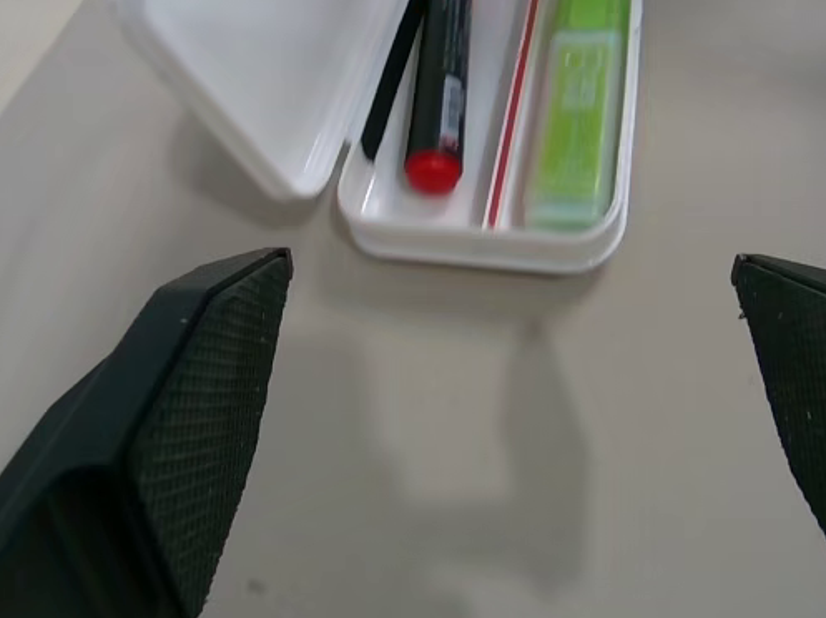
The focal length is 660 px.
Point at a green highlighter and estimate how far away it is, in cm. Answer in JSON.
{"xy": [574, 171], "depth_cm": 19.7}
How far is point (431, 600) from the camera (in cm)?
14.6
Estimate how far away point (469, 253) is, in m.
0.19
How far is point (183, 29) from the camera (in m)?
0.15
